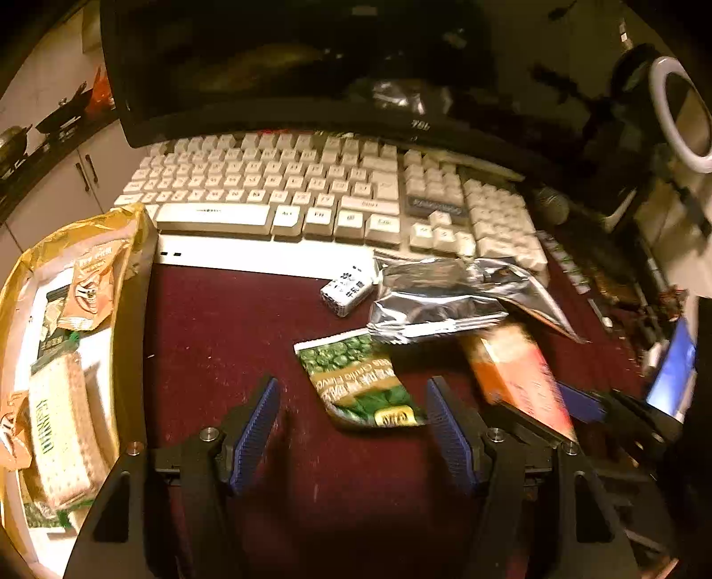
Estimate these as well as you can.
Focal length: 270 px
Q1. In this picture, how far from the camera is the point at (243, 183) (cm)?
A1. 20.3 centimeters, roughly.

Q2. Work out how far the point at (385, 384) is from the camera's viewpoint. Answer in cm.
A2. Approximately 13.3 centimeters.

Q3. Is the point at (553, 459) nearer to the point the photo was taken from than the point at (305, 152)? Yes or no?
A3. yes

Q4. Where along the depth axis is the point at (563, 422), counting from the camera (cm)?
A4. Its depth is about 12.2 centimeters.

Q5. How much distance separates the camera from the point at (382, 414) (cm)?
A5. 12.3 centimeters from the camera.

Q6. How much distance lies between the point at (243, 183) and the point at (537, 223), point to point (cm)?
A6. ~34.5 centimeters

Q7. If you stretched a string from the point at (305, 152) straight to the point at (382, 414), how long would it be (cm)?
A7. It comes to 22.7 centimeters.

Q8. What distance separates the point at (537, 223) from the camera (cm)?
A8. Somewhere near 28.5 centimeters.

